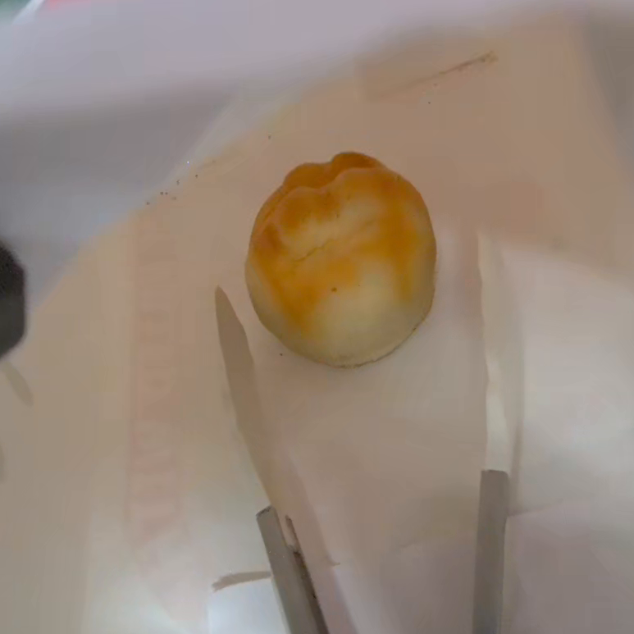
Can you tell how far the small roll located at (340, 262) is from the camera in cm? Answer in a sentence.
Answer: Along the camera's viewing axis, the small roll located at (340, 262) is 18.8 centimeters out.
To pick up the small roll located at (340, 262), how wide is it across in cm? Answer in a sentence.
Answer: A gripper closing on the small roll located at (340, 262) needs an opening of about 7.0 centimeters.
